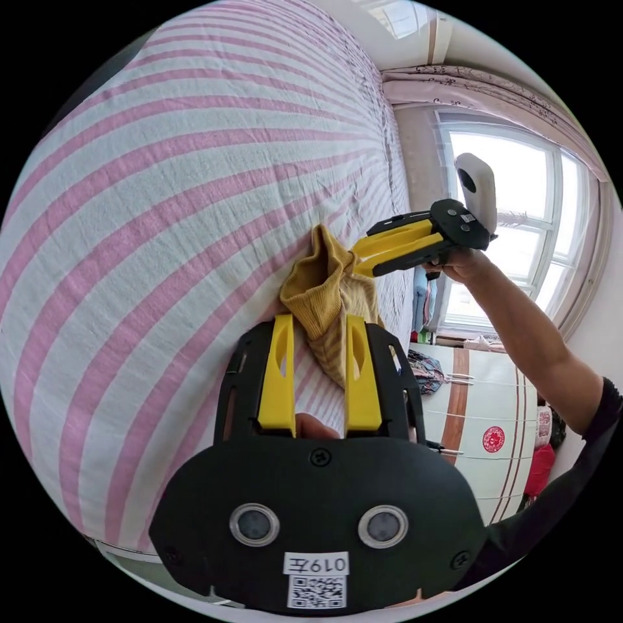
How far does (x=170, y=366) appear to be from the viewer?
0.086 meters

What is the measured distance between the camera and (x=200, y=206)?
8.6 cm

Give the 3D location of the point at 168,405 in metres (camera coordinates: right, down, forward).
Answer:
(-0.089, 0.056, 0.082)

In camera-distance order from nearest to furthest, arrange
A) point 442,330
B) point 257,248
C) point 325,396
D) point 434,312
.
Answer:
point 257,248, point 325,396, point 434,312, point 442,330

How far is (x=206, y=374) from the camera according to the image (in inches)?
4.29

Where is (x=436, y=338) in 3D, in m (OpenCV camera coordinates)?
(2.024, 0.392, 2.599)

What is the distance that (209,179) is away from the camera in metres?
0.084

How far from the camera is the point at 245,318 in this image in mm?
137

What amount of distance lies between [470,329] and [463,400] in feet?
4.136

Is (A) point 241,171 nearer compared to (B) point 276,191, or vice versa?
(A) point 241,171

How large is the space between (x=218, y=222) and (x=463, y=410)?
278.7cm

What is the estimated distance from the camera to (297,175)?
0.150 metres

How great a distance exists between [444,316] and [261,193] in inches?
124.13

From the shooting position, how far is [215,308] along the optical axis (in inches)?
4.42

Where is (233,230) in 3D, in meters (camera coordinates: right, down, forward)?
(-0.055, -0.058, 0.112)

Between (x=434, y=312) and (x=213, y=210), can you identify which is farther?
(x=434, y=312)

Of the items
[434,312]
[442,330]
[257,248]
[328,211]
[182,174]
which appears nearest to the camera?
[182,174]

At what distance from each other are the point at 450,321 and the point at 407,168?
8.221ft

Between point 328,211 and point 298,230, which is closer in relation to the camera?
point 298,230

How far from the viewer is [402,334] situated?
119.6 centimetres

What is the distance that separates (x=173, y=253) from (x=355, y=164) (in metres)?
0.355

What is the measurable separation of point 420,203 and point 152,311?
2064mm

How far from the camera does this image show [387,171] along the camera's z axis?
555 mm
